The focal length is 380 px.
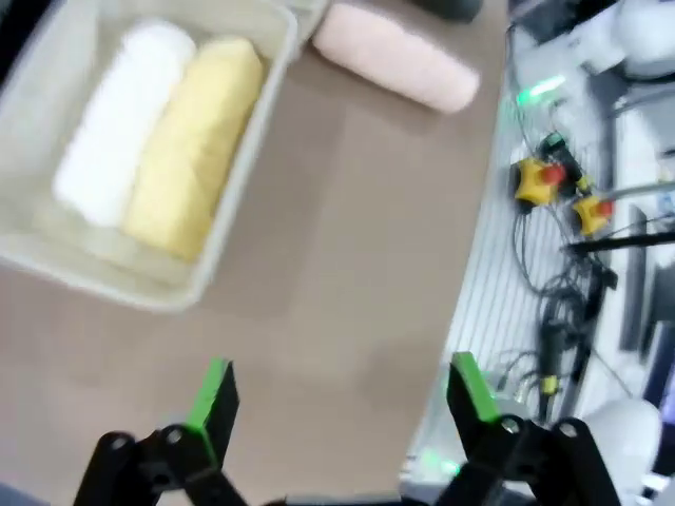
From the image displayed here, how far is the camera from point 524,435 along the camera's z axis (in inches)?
3.61

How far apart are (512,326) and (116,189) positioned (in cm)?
73.4

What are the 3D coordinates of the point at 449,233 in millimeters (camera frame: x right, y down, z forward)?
(153, -34, 503)

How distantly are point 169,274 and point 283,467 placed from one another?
260 mm

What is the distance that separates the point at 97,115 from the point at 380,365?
16.40 inches

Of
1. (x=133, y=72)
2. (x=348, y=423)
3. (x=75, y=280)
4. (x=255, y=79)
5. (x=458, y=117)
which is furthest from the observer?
(x=458, y=117)

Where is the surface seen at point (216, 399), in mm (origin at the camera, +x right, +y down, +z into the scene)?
(-36, 42, 105)

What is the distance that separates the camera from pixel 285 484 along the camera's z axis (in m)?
0.406

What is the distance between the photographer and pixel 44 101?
0.263m

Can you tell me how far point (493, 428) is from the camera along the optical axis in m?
0.094

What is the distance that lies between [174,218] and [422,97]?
13.39 inches

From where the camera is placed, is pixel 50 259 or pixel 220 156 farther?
pixel 220 156

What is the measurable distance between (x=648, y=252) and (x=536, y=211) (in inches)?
20.18

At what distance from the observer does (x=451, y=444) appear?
611 millimetres

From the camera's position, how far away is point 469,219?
0.517 metres

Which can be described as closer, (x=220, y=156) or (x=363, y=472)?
(x=220, y=156)

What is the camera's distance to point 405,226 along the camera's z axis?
0.477m

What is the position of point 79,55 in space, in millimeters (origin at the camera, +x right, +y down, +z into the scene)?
(-257, -204, 282)

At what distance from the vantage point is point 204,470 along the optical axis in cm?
7.4

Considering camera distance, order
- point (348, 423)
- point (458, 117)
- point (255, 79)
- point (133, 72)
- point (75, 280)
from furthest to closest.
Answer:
point (458, 117)
point (348, 423)
point (255, 79)
point (133, 72)
point (75, 280)

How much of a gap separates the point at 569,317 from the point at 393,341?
578 mm

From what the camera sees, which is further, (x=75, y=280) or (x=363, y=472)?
(x=363, y=472)

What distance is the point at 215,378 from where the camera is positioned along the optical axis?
113 mm
